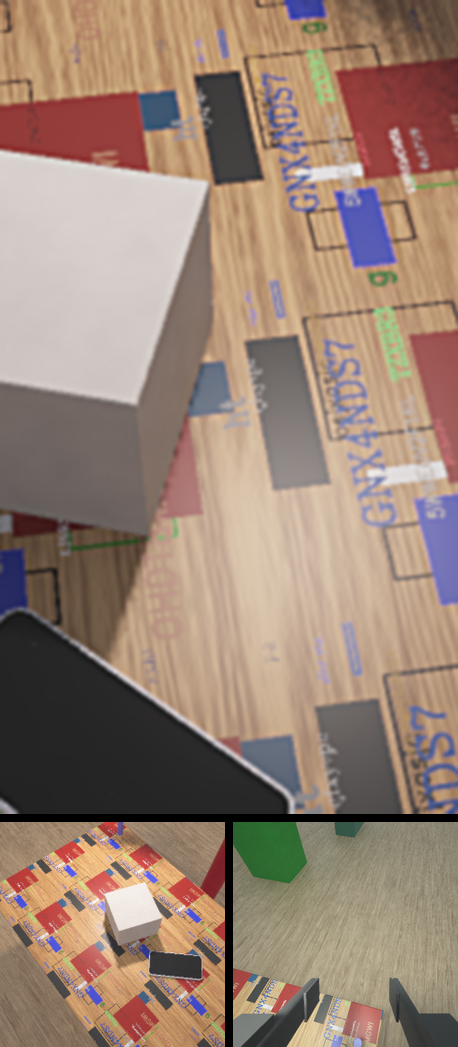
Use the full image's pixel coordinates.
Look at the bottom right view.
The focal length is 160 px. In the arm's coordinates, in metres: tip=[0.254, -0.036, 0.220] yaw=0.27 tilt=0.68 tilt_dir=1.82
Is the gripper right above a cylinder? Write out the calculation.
Cylinder: pixel (357, 1042)
Where the gripper would land if lowered vertically: (358, 1024)
Error right in the image ≈ 0.000 m
Error up in the image ≈ -0.040 m
Image right, in the arm's axes = (cos(yaw), sin(yaw)) = (cos(0.27), sin(0.27)) = (0.964, 0.267)
Image up, in the arm's axes = (-sin(yaw), cos(yaw)) = (-0.267, 0.964)
Move = error right · image right + error up · image up = 0.000 · (0.964, 0.267) + (-0.040) · (-0.267, 0.964) = (0.011, -0.039) m
New position = tip + move = (0.254, -0.036) + (0.011, -0.039) = (0.265, -0.075) m
Distance to move = √(0.011² + (-0.039)²) = 0.041 m
Lined up (within 0.02 m)? 0.041 ≥ 0.02, so no
